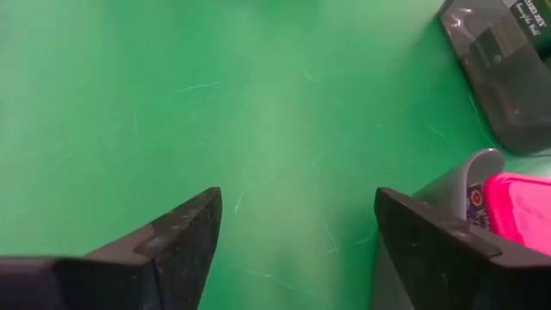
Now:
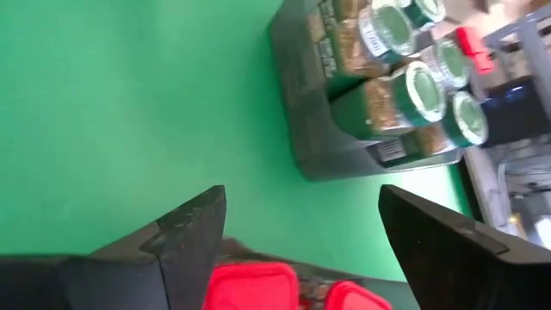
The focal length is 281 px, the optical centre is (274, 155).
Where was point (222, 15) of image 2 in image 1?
[395, 14]
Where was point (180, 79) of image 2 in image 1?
[373, 66]
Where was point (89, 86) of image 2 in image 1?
[311, 75]
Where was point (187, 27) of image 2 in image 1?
[370, 27]
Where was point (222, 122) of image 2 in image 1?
[414, 100]
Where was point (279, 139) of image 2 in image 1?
[469, 113]
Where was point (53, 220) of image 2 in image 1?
[305, 172]
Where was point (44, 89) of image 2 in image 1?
[285, 79]
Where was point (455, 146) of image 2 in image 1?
out of view
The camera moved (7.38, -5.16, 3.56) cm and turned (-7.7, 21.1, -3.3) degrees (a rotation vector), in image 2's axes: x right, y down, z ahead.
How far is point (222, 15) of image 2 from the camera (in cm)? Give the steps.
Same point in image 1: (395, 14)
Lens distortion: small
With the camera's turn undone = (395, 14) rotated by (7.7, -21.1, 3.3) degrees = (298, -17)
Shift in x = 298 - 222 = 76 px
Pixels from centre = 298 - 274 = 24 px
Depth = (focal length * move right - pixels from centre * move ahead) / shift = (281 * 7.38 - 24 * 3.56) / 76 = (2073.78 - 85.44) / 76 = 1988.34 / 76 = 26.2 cm
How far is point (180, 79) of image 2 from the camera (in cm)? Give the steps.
Same point in image 1: (373, 66)
Lens distortion: small
With the camera's turn undone = (373, 66) rotated by (7.7, -21.1, 3.3) degrees = (274, 32)
Shift in x = 274 - 180 = 94 px
Pixels from centre = 274 - 274 = 0 px
Depth = (focal length * move right - pixels from centre * move ahead) / shift = (281 * 7.38 - 0 * 3.56) / 94 = (2073.78 - 0) / 94 = 2073.78 / 94 = 22.1 cm
